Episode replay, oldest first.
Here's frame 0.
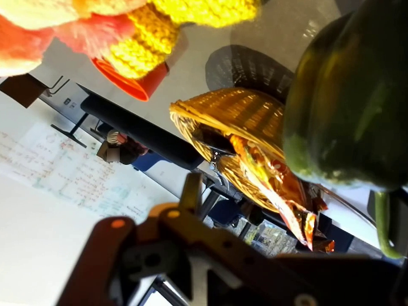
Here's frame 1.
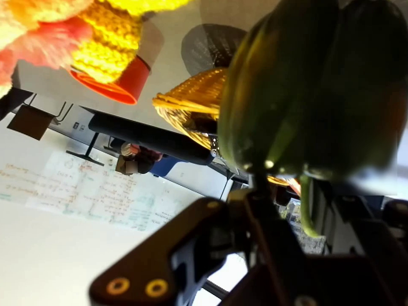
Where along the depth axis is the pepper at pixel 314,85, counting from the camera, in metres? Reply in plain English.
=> I'd say 0.12m.
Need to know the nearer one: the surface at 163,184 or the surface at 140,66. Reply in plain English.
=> The surface at 140,66 is closest.
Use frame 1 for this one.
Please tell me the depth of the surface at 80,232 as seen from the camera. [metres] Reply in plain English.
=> It's roughly 4.69m from the lens.
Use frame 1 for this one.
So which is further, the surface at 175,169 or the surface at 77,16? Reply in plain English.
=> The surface at 175,169 is deeper.
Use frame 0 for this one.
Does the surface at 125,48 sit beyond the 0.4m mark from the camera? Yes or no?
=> no
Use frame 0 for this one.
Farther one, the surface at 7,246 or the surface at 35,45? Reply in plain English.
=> That would be the surface at 7,246.
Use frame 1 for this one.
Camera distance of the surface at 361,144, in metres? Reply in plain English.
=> 0.12m, roughly.
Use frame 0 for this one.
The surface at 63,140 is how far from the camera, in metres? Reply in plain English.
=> I'd say 4.59m.
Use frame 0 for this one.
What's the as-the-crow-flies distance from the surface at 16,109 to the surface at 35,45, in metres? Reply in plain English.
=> About 4.57m.
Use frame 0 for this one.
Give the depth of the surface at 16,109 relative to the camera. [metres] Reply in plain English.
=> Roughly 4.16m.
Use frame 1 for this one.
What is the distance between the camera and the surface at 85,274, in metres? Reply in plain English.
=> Depth: 4.74m.
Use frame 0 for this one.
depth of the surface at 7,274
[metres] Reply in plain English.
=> Looks like 4.39m.
